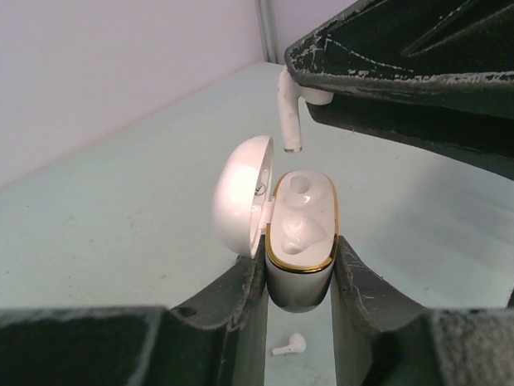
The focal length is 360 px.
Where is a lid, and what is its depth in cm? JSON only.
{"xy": [242, 191], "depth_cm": 10.3}
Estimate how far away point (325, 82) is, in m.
0.100
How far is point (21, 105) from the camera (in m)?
0.557
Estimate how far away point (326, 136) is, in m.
0.607
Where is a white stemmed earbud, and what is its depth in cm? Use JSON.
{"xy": [296, 346], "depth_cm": 32.4}
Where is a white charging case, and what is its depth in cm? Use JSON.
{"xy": [291, 213], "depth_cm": 12.0}
